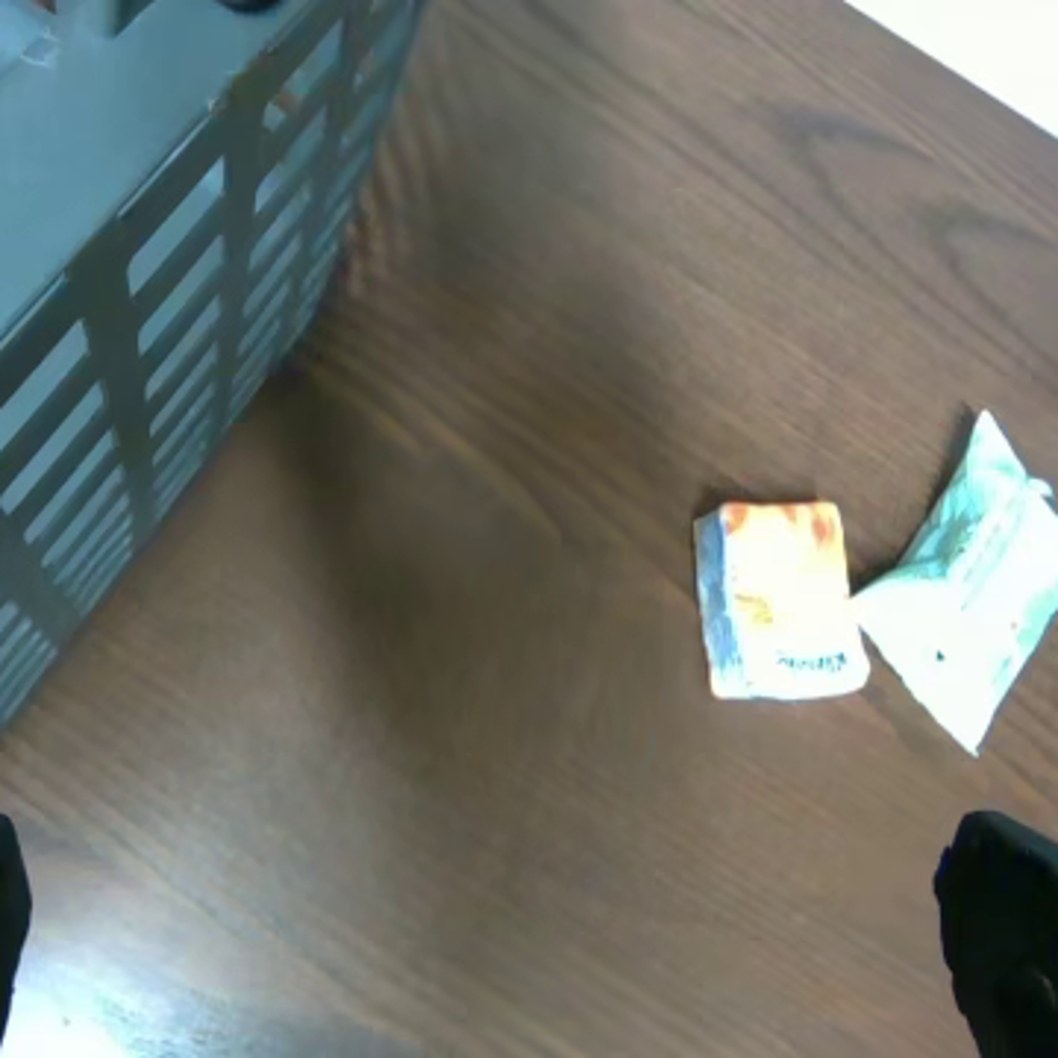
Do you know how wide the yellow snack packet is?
The yellow snack packet: about 58 mm.

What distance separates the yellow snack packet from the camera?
The camera is 370 mm from the yellow snack packet.

